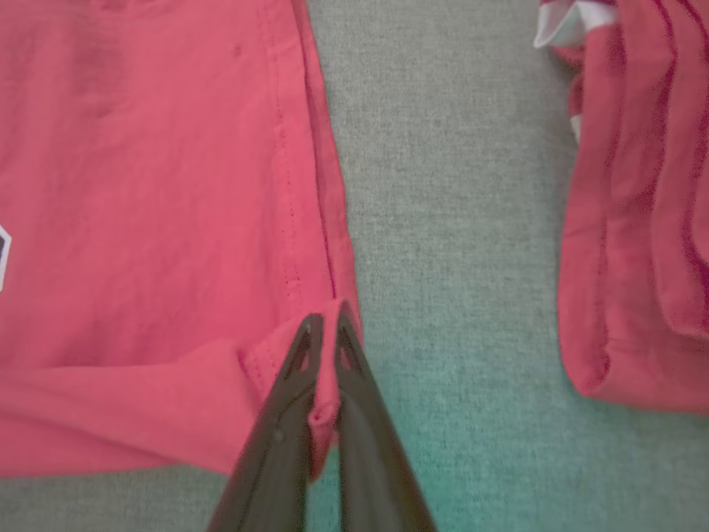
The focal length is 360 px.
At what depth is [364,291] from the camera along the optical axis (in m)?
0.132

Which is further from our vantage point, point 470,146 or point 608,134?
point 470,146

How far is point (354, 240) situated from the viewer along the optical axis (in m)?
0.138

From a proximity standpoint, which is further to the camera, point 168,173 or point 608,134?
point 168,173

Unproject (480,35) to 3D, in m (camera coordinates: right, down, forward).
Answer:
(0.055, -0.102, 0.173)

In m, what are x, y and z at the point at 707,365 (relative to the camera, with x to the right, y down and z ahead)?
(0.100, 0.028, 0.106)

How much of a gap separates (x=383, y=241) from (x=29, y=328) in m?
0.135

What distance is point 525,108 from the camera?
0.159 m

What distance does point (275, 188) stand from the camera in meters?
0.142

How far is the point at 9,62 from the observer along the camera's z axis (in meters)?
0.155

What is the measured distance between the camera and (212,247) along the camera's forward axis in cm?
13.4

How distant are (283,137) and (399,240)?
62 mm

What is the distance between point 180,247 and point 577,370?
14.3 centimetres

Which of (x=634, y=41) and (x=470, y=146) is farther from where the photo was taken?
(x=470, y=146)

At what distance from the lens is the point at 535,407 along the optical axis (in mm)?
121

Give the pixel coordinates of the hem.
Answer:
[282, 361]

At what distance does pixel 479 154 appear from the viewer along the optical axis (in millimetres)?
151

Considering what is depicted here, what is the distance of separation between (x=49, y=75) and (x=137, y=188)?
7.3 centimetres
